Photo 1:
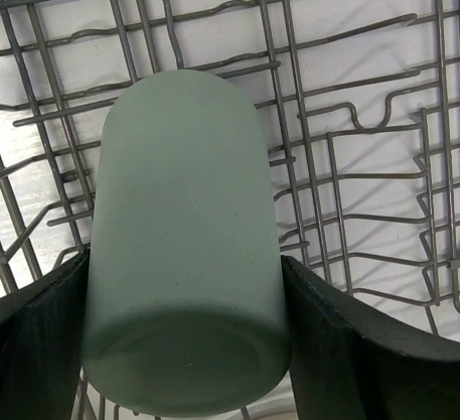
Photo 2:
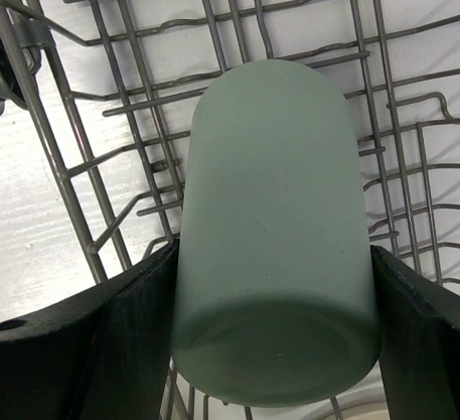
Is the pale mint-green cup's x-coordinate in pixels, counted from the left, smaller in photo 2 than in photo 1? No
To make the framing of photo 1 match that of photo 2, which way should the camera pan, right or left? Left
